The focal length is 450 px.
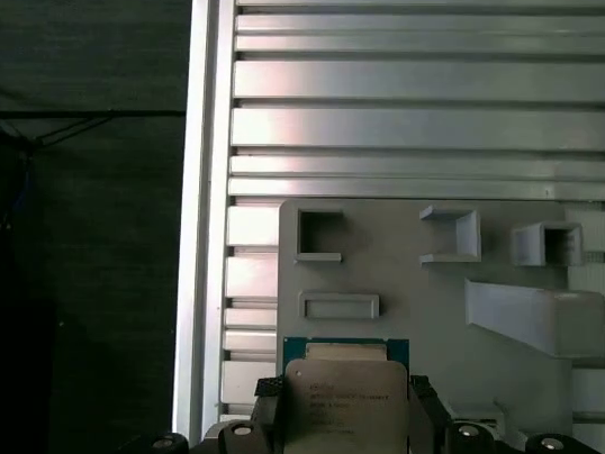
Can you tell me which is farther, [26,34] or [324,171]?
[26,34]

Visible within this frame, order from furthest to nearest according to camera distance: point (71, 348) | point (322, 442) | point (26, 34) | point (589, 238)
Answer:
point (26, 34) > point (71, 348) > point (589, 238) > point (322, 442)

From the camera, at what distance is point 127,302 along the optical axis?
1197mm

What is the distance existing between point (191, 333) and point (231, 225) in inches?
3.47

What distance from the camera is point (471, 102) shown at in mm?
349

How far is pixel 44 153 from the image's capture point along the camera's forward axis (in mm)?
1253

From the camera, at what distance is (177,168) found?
4.013ft

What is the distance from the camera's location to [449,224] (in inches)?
13.16

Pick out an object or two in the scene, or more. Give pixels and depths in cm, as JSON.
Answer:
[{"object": "grey fixture plate", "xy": [411, 297], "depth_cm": 33.2}, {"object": "cpu", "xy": [343, 408], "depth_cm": 15.2}, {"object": "slatted metal worktop", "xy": [411, 82], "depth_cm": 35.3}]

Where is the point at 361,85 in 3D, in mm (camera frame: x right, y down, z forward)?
(47, -113, 355)

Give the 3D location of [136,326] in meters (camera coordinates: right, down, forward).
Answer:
(-0.436, 0.262, 1.189)

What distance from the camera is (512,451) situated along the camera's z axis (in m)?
0.11

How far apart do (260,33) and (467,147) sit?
7.60 inches

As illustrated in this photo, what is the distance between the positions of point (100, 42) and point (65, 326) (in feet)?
2.64

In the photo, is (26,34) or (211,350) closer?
(211,350)

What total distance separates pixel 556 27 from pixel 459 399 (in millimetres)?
303

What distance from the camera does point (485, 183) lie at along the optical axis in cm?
34.2

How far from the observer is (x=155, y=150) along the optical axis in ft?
4.05
